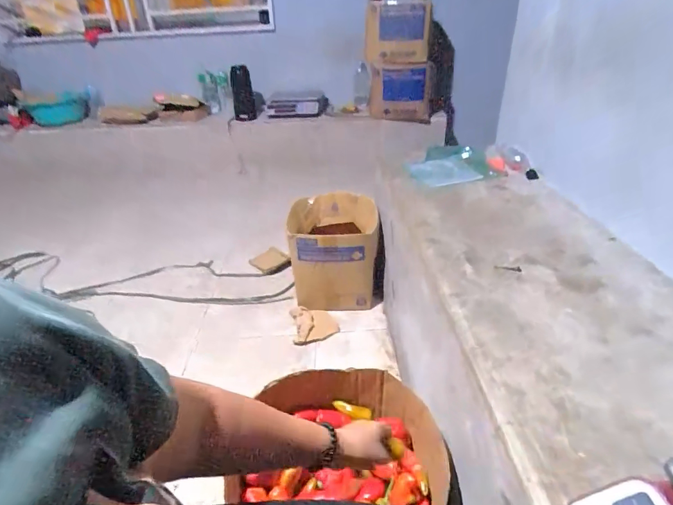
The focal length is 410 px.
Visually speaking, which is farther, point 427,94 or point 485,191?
point 427,94

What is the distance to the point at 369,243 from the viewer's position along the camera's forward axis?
1381 mm

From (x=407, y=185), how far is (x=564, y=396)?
0.964 m

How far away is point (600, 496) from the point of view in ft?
1.302

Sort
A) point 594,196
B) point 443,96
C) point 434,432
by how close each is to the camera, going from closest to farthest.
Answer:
1. point 434,432
2. point 594,196
3. point 443,96

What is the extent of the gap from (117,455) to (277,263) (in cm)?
162.1

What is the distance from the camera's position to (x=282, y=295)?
1.554 metres

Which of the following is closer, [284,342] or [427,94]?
[284,342]

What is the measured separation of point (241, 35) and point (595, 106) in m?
2.087

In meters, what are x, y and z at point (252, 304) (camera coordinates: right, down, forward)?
(-0.323, 0.200, 1.572)

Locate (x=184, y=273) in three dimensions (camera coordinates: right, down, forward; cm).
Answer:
(-64.8, 8.9, 175.3)

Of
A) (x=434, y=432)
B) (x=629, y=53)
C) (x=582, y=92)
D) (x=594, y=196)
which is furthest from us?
(x=594, y=196)

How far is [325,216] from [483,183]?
2.138 ft

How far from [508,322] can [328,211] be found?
3.166ft

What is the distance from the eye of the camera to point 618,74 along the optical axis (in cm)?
125.8

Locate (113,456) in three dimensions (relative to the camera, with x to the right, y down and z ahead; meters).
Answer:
(-0.103, 0.094, 0.189)

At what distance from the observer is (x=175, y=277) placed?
173.6cm

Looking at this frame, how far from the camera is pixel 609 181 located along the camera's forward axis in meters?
1.612

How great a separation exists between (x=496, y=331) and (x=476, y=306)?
0.063 m

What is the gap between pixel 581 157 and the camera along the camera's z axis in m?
1.574

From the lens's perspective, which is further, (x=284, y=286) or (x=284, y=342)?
(x=284, y=286)

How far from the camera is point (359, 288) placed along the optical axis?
1.478 metres

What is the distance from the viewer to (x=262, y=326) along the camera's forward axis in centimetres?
149.2
